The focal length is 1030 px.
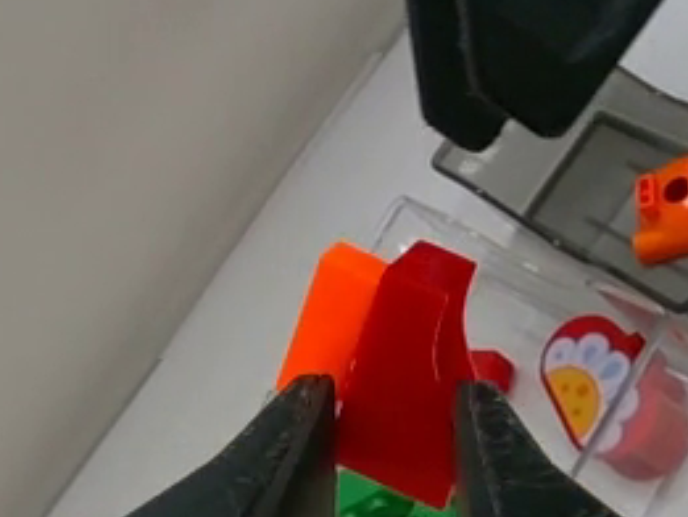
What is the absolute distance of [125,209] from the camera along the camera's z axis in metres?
0.63

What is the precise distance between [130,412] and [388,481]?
0.52m

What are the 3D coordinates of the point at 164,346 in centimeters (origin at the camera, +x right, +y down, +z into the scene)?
(-11.5, 5.8, 68.1)

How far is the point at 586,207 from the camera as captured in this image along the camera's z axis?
477 millimetres

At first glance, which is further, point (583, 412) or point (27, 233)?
point (27, 233)

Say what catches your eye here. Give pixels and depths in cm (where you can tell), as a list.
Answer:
- clear rectangular plastic bin [510, 296]
- small red plastic brick [415, 354]: 14.5 cm

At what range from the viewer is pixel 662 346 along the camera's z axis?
1.195 ft

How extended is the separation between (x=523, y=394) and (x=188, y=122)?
28.1 cm

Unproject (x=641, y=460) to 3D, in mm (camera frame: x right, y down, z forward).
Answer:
(112, 76, 378)

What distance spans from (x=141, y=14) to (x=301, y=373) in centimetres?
46.9

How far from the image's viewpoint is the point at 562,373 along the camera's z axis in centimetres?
40.3

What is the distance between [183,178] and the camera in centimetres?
63.9

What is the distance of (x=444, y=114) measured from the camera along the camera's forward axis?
0.554 feet

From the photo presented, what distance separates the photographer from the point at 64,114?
0.59 m

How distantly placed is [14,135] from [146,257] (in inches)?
4.42

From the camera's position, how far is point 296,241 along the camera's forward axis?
61.9cm

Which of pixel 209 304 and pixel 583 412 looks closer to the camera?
pixel 583 412
